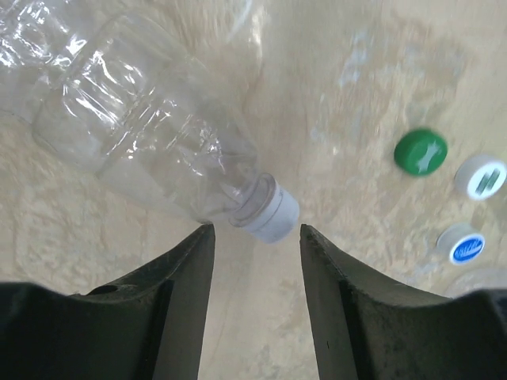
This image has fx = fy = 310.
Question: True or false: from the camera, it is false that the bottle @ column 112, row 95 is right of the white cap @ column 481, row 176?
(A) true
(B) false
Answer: (A)

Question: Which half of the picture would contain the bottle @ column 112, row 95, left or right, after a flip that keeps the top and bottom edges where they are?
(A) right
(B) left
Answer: (A)

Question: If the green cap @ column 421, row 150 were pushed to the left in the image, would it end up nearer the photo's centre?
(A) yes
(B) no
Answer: (A)

